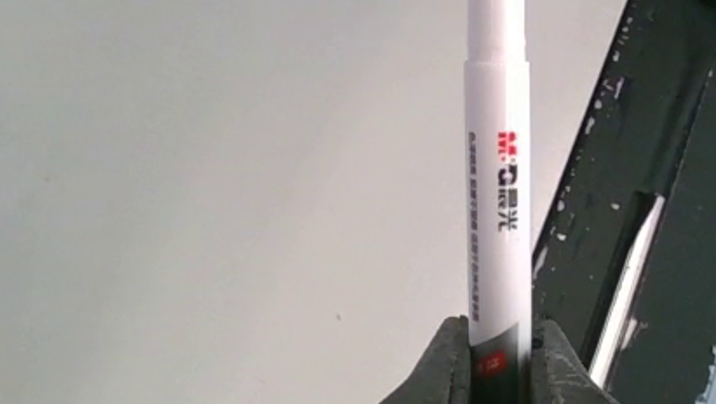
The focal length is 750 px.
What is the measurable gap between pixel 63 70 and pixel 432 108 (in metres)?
0.18

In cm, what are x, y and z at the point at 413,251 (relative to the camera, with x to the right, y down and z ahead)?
(3.0, 2.6, 39.4)

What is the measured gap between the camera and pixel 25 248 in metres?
0.37

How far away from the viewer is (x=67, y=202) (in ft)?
1.25

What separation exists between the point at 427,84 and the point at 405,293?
0.12m

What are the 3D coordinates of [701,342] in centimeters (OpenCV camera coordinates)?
(19.5, 8.0, 39.6)

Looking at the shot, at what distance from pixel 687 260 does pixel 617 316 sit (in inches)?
2.21

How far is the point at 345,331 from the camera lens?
381 mm

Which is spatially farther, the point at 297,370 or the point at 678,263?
the point at 678,263

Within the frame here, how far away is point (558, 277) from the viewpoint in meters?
0.40

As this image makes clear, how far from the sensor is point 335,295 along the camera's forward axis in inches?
15.15

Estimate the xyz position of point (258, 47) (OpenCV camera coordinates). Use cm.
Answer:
(-4.8, -7.9, 40.8)

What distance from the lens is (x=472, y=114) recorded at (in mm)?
110

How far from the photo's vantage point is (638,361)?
1.281ft

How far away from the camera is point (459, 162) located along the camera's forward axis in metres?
0.41

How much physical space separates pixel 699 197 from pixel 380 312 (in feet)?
0.66

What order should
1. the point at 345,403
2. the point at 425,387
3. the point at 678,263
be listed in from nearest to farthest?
the point at 425,387
the point at 345,403
the point at 678,263

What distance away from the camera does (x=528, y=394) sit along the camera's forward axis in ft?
0.38

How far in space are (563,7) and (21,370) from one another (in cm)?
33.7

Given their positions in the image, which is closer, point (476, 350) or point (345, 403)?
point (476, 350)

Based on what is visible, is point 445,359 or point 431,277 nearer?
point 445,359

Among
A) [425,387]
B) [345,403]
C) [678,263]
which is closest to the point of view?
[425,387]

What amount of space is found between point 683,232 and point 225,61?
0.27m
